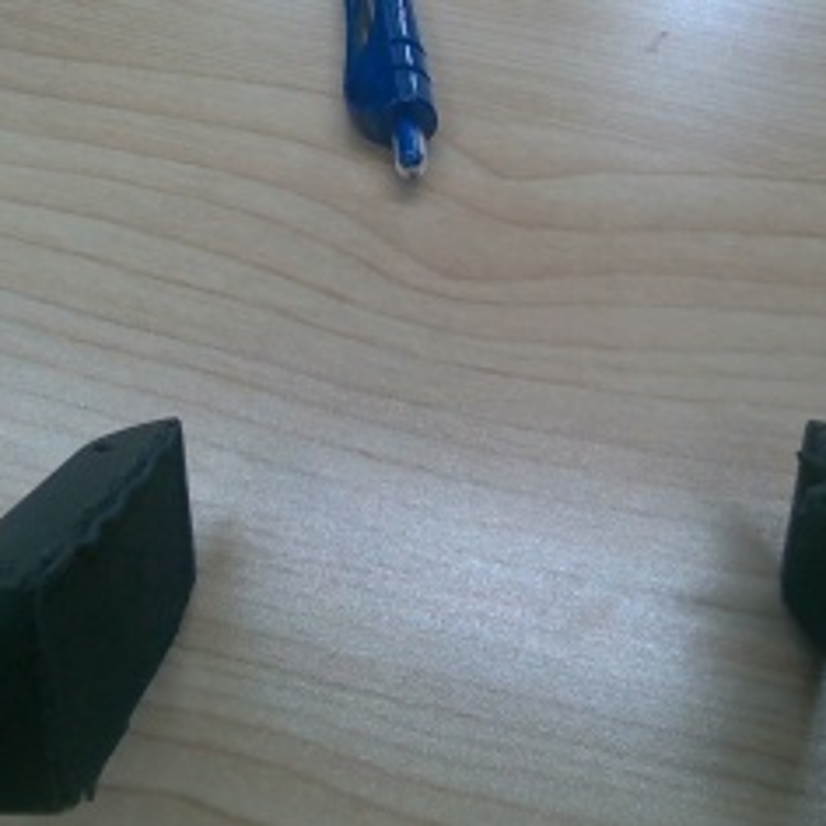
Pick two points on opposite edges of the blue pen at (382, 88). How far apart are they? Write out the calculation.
Physical span ≈ 1.5 cm
Opposite edges: (348, 95), (428, 81)
Apparent span = sqrt((428 - 348)^2 + (95 - 81)^2) = 81 px
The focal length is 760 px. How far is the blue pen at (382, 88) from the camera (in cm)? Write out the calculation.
Distance from the camera = focal length * physical span / apparent span = 760 * 1.5 / 81 = 14.1 cm
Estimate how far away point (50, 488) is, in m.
0.07
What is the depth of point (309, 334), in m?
0.12
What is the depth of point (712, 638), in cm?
10.0
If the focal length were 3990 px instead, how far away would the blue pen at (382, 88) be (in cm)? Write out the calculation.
Distance from the camera = focal length * physical span / apparent span = 3990 * 1.5 / 81 = 73.9 cm
